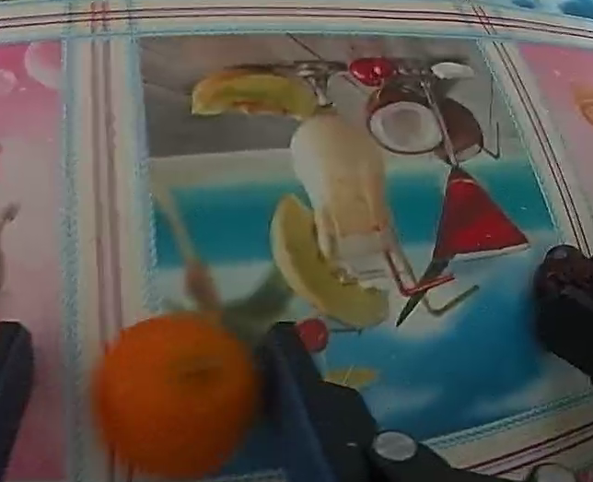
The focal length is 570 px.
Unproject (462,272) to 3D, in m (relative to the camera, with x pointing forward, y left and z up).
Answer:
(0.151, -0.046, -0.009)

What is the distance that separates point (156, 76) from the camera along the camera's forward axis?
0.506 feet

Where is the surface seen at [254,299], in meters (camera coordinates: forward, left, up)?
(0.133, 0.010, -0.014)

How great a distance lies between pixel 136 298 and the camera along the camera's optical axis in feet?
0.414

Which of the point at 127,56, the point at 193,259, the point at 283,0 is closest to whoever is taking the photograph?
the point at 193,259

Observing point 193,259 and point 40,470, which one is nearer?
point 40,470

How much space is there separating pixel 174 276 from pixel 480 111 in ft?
0.376

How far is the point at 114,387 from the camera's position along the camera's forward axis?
0.100 m

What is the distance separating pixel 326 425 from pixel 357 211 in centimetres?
7.3

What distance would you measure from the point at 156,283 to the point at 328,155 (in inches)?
2.35

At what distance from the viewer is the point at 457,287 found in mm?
149

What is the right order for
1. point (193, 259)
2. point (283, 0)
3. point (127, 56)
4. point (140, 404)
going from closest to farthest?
1. point (140, 404)
2. point (193, 259)
3. point (127, 56)
4. point (283, 0)

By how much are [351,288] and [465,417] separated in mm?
45

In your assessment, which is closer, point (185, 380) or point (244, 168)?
point (185, 380)

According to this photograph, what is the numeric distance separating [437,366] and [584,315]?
40mm

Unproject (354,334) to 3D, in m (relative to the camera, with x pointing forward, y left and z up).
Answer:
(0.136, -0.015, -0.022)

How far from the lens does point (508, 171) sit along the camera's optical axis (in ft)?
0.561

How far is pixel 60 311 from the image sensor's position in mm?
120

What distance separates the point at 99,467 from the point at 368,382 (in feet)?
0.209

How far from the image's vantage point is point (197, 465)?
105 mm

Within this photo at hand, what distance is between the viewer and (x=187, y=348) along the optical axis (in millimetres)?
101

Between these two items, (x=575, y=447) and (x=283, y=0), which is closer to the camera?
(x=575, y=447)

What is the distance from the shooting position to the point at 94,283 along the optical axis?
12.5 centimetres
